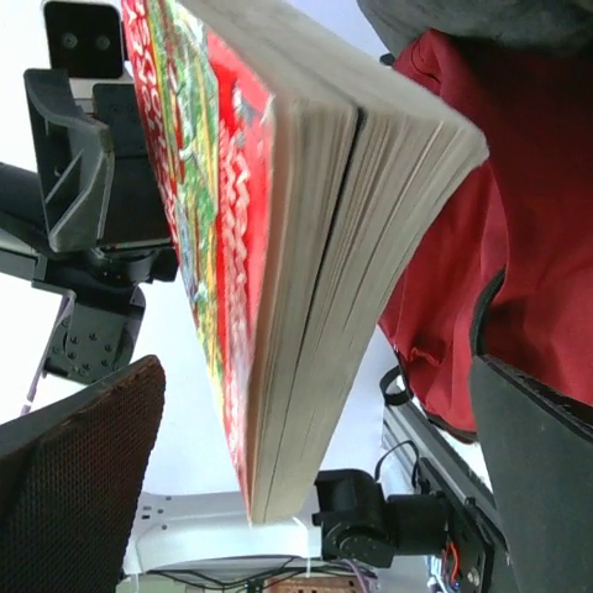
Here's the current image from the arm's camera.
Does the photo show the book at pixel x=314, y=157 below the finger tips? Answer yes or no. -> No.
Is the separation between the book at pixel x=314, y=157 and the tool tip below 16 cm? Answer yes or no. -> Yes.
